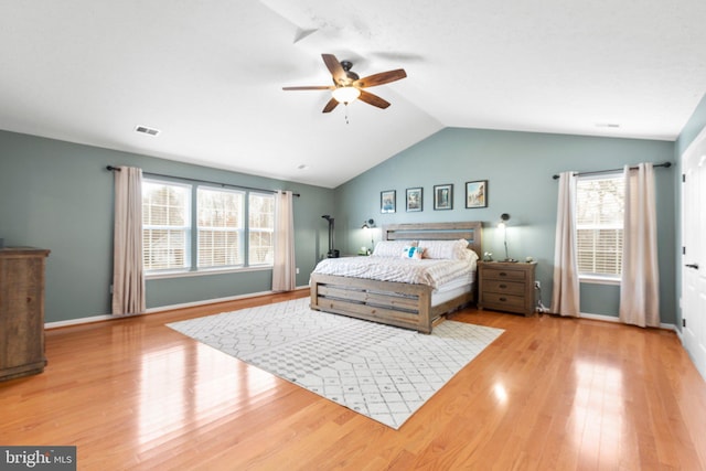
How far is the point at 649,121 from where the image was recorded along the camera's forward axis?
3.54 m

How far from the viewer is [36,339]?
2.85m

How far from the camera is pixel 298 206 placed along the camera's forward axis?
23.7ft

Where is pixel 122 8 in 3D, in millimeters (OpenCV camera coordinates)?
(-1803, -1782, 2508)

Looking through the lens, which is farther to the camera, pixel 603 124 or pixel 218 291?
pixel 218 291

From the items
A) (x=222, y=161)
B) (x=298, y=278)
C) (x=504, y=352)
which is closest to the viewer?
(x=504, y=352)

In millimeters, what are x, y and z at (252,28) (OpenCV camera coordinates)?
(-921, -1892, 2918)

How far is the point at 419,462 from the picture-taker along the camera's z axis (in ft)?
5.56

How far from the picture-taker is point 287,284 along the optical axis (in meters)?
6.75

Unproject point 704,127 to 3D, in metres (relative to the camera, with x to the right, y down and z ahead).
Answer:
(2.97, -0.91, 2.71)

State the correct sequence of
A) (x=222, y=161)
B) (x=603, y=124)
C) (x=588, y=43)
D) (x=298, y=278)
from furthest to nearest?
1. (x=298, y=278)
2. (x=222, y=161)
3. (x=603, y=124)
4. (x=588, y=43)

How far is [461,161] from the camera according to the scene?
5977 millimetres

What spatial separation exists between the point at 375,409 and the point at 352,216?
5.76 m

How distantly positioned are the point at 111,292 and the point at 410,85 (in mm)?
5016

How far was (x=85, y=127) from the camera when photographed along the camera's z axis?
403cm

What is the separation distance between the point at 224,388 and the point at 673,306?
532 centimetres

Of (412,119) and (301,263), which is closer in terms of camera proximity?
(412,119)

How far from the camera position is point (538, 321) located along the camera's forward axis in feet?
14.9

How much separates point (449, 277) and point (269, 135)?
3470 mm

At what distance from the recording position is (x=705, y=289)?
273 cm

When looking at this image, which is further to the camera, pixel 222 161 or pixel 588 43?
pixel 222 161

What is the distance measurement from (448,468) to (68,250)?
5.09 meters

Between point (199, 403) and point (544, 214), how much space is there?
525 centimetres
